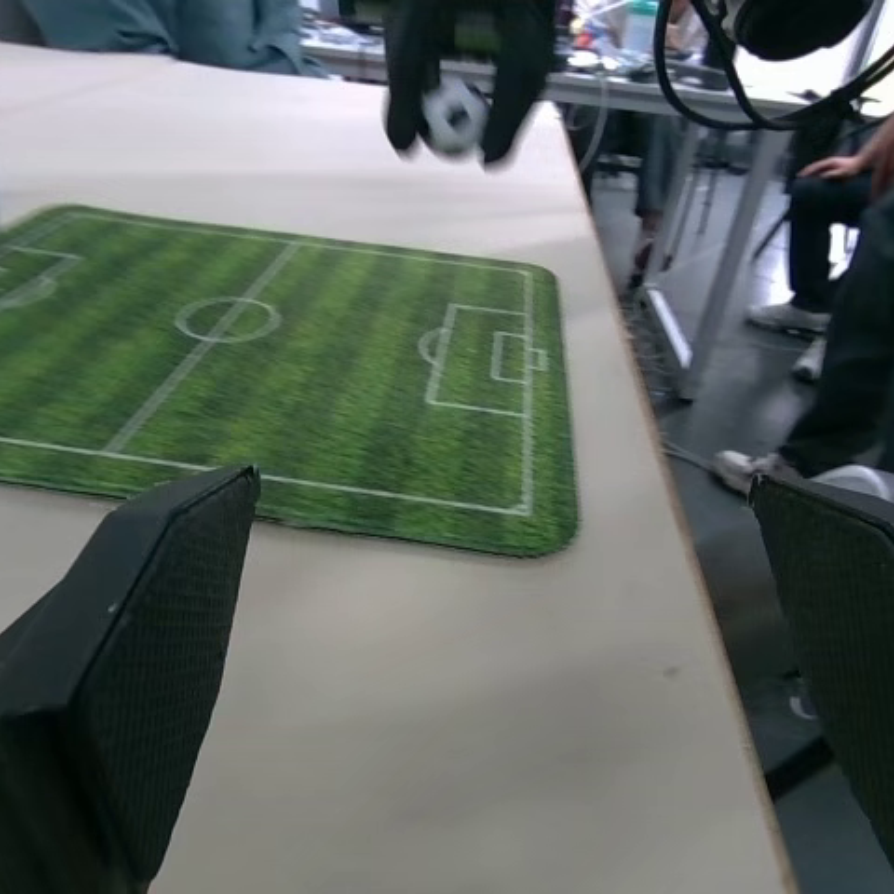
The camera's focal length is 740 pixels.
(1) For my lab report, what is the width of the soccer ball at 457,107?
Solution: about 2.2 cm
